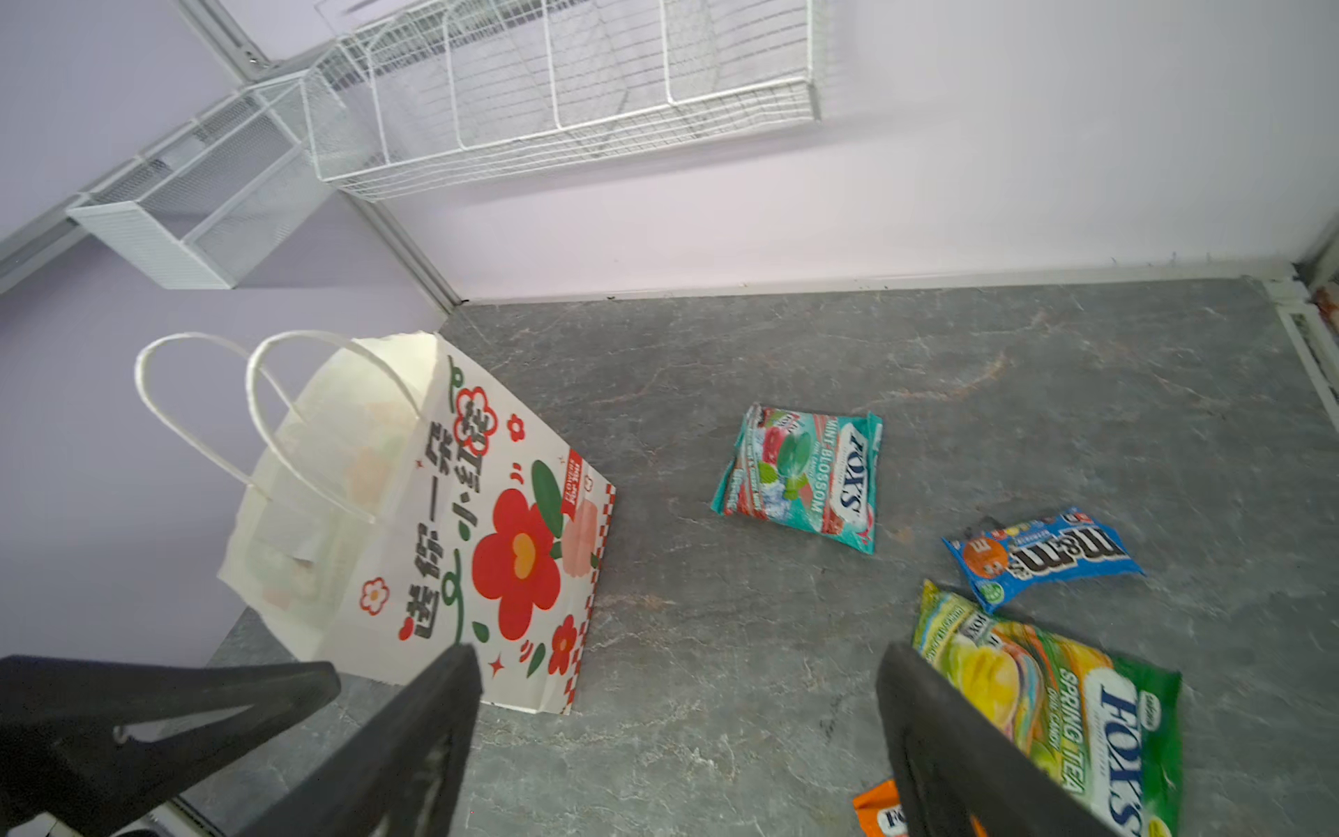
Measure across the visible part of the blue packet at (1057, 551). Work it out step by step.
Real size ≈ 12.0 cm
Opposite edges: (965, 576), (1119, 536)
Apparent size = sqrt((1119 - 965)^2 + (576 - 536)^2) = 159 px
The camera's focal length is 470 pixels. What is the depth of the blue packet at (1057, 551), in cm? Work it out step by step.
Distance from the camera = focal length * real size / apparent size = 470 * 12.0 / 159 = 35.5 cm
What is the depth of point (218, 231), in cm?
50.3
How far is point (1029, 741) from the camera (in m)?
0.293
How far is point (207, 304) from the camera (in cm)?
62.5
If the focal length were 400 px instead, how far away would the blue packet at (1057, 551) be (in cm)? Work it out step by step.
Distance from the camera = focal length * real size / apparent size = 400 * 12.0 / 159 = 30.2 cm
